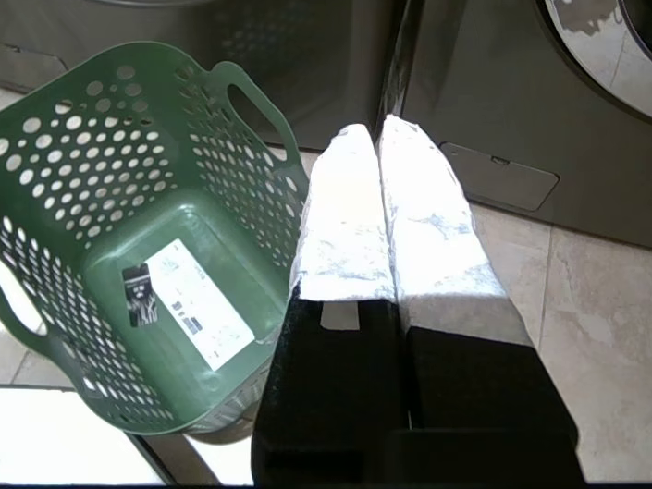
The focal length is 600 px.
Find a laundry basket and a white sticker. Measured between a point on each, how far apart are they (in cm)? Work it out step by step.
Laundry basket: pixel (129, 197), depth: about 86.1 cm
White sticker: pixel (215, 328), depth: about 83.4 cm
Offset across the image: about 22.5 cm
Depth offset = 86.1 - 83.4 = 2.7 cm
Distance = sqrt(offset across the image^2 + depth offset^2) = sqrt(22.5^2 + 2.7^2) = 22.7 cm
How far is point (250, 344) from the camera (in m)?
0.824
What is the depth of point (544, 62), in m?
0.634
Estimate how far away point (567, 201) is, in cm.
83.9
